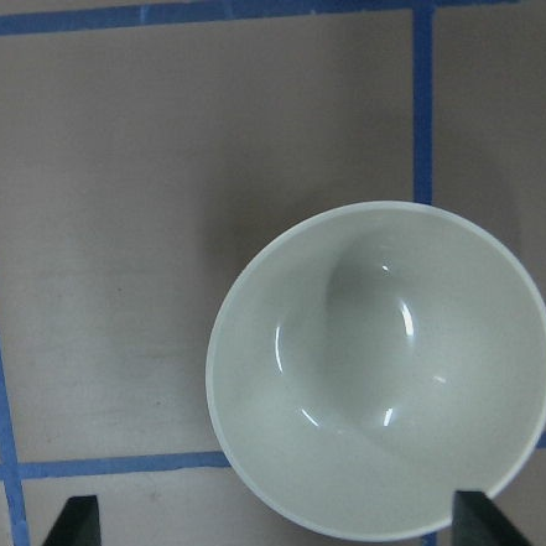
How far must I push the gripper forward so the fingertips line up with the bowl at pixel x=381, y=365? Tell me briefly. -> The bowl at pixel x=381, y=365 is 6.3 inches ahead.
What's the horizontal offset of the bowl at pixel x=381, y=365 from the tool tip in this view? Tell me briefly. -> About 2.8 inches to the right.
